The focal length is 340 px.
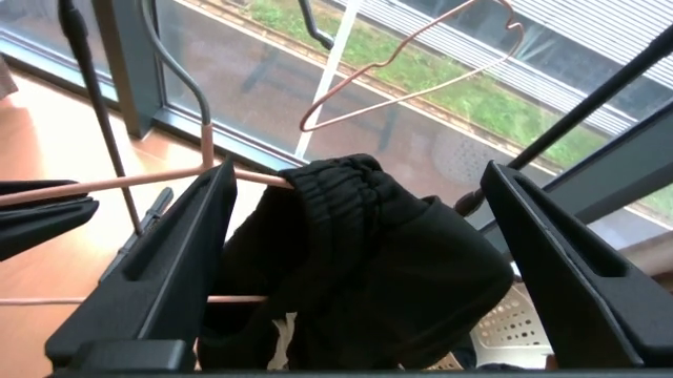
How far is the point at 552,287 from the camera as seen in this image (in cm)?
10.1

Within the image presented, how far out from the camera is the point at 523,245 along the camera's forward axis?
0.366 feet

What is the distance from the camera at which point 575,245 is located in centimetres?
9.5

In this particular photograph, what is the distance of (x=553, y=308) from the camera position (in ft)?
0.348

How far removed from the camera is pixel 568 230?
0.099 metres
